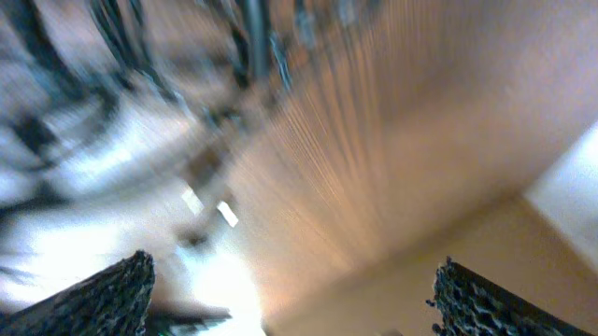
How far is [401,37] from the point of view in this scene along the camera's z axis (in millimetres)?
177

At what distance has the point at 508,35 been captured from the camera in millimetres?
213

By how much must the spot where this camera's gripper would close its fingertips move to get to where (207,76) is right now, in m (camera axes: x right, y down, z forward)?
(-0.044, -0.079, 0.053)

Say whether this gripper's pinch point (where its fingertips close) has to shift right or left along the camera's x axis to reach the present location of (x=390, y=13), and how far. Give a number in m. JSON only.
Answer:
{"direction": "right", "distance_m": 0.049}

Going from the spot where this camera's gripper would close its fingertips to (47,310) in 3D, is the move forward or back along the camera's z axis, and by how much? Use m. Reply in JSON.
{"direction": "back", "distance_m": 0.034}

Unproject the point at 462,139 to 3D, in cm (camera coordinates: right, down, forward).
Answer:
(16.7, -3.0, 30.9)

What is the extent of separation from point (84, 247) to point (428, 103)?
0.897ft

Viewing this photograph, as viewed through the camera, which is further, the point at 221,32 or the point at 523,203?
the point at 523,203

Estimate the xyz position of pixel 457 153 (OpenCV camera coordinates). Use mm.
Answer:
(172, -16, 329)

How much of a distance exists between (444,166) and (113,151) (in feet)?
1.06

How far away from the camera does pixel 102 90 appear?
133 millimetres

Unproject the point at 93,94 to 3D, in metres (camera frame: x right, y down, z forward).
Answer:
(-0.091, -0.033, 0.133)

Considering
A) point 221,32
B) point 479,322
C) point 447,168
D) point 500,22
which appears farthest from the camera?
point 447,168

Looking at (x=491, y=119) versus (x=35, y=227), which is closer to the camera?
(x=35, y=227)

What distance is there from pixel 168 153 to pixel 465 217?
1.823 ft

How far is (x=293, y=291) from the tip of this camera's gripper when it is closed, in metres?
0.42

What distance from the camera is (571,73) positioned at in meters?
0.29

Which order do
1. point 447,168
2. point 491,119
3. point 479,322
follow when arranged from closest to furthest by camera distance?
point 479,322, point 491,119, point 447,168

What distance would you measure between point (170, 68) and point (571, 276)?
0.95 metres

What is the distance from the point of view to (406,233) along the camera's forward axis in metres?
0.49

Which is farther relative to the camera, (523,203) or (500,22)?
(523,203)

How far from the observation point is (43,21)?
0.11 meters

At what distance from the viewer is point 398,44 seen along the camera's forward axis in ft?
0.59

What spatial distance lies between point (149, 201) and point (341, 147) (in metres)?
0.14

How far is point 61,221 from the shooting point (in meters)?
0.18

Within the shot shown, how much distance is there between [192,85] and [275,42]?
0.05m

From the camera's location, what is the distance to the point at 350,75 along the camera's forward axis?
18.3 centimetres
